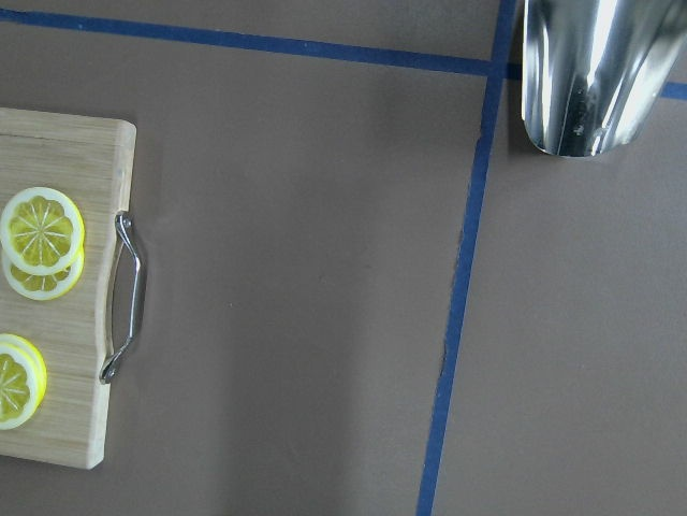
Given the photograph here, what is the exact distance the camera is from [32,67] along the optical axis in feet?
1.146

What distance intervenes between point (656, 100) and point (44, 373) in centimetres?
43.5

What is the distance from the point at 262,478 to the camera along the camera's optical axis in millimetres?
340

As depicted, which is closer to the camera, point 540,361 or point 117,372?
point 540,361

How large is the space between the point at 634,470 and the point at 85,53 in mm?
462

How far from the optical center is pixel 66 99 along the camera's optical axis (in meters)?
0.347

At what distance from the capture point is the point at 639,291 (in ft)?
1.033

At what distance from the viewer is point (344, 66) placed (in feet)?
1.078

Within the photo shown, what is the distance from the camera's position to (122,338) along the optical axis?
344 millimetres

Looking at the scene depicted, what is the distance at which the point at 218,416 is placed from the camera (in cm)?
34.2

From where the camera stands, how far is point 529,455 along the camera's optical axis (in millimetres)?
324

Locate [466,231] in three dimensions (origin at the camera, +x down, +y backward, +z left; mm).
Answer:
(-16, -324, -79)

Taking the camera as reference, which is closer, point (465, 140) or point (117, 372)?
point (465, 140)

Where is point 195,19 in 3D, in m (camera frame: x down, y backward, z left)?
(-0.161, -0.337, 0.101)

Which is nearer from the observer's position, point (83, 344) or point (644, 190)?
point (644, 190)

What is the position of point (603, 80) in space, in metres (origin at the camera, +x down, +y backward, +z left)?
(-0.105, -0.296, -0.155)

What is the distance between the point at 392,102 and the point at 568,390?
0.219 meters

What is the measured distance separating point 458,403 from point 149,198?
25.1cm

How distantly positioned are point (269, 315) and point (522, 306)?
0.167m

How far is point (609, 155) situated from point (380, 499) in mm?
269

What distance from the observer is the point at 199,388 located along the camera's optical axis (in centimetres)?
34.3
